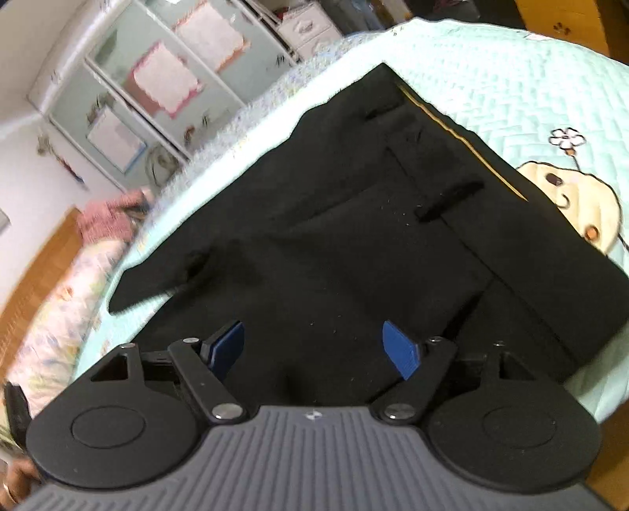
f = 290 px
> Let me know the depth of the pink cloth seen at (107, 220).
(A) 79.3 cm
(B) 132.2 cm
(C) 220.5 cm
B
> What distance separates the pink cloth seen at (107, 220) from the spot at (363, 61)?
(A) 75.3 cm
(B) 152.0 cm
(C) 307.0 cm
B
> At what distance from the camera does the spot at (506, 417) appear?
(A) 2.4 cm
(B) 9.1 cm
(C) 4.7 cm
C
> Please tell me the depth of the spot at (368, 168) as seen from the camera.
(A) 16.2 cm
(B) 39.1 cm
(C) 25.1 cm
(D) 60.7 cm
C
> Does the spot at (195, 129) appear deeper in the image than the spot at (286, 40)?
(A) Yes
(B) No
A
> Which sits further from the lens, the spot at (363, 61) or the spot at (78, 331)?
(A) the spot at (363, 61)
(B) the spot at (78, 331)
B
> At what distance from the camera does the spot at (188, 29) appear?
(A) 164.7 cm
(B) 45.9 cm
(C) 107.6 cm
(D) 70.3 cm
A
